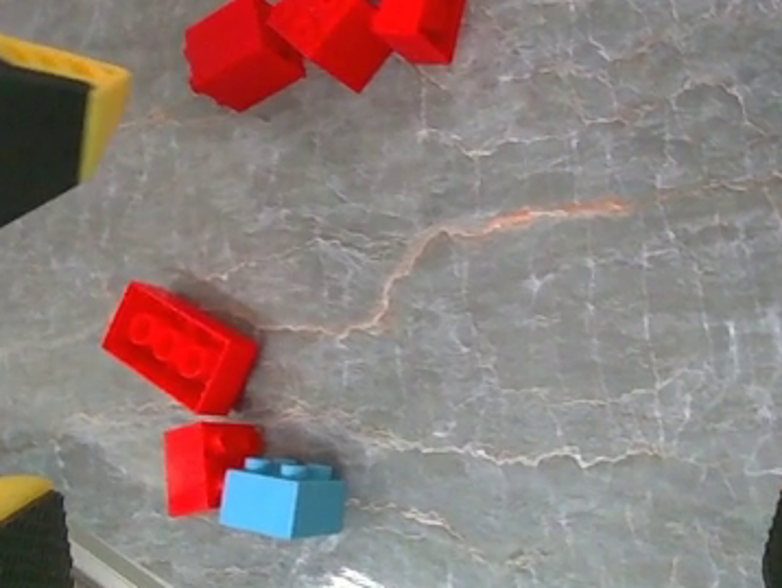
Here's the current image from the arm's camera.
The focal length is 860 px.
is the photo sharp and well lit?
it's evenly lit and bright enough, but a bit soft and grainy.
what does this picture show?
some red toy bricks and a blue one lie on a grey, marble-look surface, with black and yellow gripper parts at the edges.
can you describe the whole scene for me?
a grey stone-patterned surface with pale and orange veins fills most of the view. there's a group of red toy bricks at the top and more red ones at the lower left, next to a light blue brick. black and yellow parts of a gripper poke in from the left side, and something dark shows at the right edge.
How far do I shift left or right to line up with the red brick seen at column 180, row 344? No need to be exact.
Looks like 9 cm to the left.
